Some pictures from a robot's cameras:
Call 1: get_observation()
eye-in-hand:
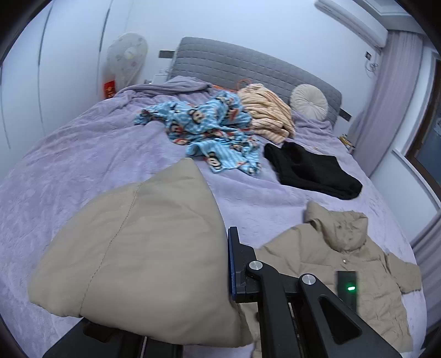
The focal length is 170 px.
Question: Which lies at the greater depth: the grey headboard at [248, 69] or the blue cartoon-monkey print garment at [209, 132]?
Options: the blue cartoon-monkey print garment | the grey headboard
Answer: the grey headboard

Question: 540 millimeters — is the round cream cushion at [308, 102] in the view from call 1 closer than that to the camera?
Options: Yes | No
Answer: No

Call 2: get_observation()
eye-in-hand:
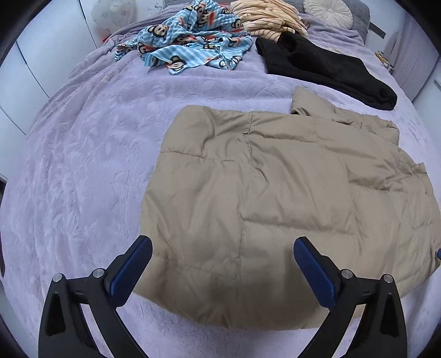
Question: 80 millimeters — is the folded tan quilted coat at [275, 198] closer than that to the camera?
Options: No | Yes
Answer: No

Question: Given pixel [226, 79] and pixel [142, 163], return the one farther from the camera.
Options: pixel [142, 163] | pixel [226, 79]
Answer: pixel [226, 79]

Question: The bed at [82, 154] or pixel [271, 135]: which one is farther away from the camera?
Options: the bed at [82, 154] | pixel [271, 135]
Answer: the bed at [82, 154]

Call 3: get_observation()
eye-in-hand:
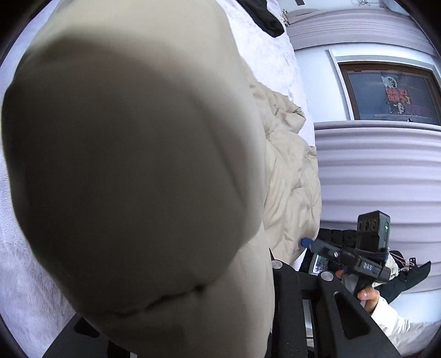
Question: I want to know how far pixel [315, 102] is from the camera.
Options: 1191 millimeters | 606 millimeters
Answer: 1191 millimeters

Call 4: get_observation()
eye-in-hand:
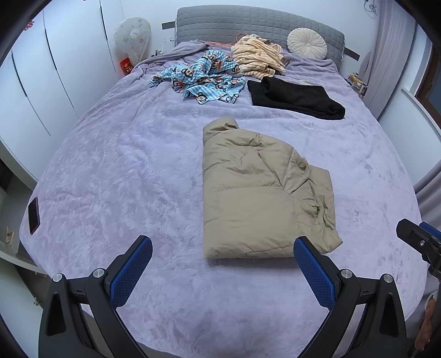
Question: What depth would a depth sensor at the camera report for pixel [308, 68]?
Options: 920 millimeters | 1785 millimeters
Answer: 920 millimeters

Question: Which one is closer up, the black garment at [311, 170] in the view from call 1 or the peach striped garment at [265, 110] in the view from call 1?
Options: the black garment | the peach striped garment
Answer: the black garment

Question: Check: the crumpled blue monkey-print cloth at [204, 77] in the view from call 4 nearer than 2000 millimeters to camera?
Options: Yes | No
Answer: Yes

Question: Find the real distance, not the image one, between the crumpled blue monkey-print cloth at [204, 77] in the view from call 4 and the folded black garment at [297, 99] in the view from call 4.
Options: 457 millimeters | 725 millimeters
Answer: 457 millimeters

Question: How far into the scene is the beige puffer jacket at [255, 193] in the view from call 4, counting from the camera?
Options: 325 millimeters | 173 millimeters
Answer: 325 millimeters

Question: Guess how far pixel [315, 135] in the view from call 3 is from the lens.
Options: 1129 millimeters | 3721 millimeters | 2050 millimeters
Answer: 1129 millimeters

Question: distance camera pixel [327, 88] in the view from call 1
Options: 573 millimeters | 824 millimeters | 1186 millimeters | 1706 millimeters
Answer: 1186 millimeters

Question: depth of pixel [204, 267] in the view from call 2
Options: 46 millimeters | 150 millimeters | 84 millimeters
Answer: 150 millimeters

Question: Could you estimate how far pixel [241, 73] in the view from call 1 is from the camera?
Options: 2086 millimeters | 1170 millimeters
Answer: 1170 millimeters

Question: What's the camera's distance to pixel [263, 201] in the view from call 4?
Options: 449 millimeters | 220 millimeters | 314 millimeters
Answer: 314 millimeters

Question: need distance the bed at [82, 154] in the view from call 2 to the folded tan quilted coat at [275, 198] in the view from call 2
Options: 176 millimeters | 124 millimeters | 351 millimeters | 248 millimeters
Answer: 351 millimeters

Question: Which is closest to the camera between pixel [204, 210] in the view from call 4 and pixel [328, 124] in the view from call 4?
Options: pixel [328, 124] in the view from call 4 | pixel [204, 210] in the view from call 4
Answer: pixel [204, 210] in the view from call 4

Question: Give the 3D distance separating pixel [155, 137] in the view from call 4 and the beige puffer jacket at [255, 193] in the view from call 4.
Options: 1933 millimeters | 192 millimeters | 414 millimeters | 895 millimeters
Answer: 414 millimeters

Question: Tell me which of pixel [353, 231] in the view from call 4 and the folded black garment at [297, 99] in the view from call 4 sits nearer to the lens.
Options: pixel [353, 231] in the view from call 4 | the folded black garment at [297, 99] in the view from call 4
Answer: pixel [353, 231] in the view from call 4

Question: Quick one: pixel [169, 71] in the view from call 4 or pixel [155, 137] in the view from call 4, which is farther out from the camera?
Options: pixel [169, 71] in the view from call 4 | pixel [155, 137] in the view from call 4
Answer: pixel [169, 71] in the view from call 4

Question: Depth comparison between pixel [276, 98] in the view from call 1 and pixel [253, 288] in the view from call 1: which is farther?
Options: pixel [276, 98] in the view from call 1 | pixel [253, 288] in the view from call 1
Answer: pixel [276, 98] in the view from call 1

